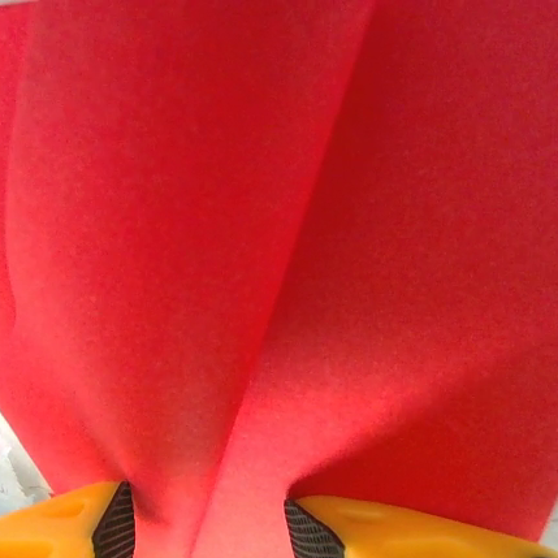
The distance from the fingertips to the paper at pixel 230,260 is 6 cm.
